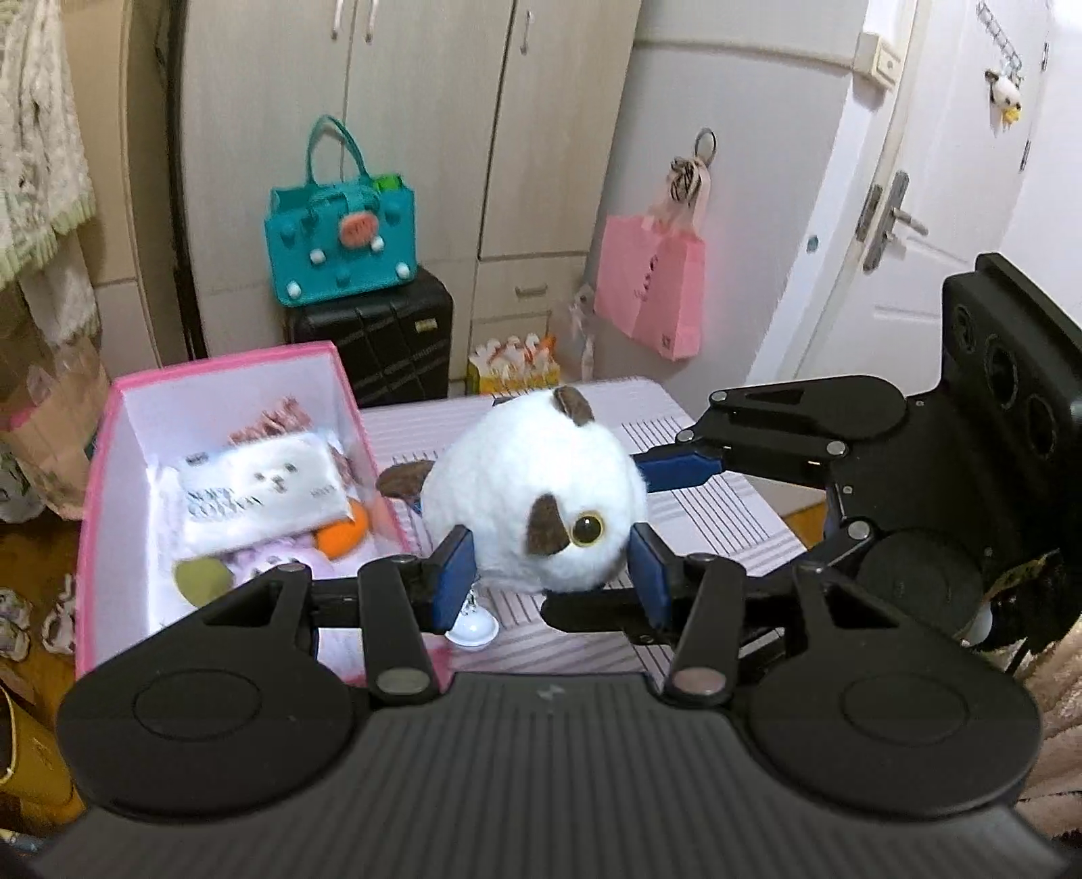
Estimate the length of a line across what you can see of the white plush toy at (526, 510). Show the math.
True span ≈ 6.1 cm
Opposite edges: (475, 424), (574, 591)
Span in pixels = √((574 - 475)² + (591 - 424)²) = 194 px
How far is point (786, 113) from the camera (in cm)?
75.9
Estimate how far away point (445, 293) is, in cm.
105.7
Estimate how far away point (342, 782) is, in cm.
3.9
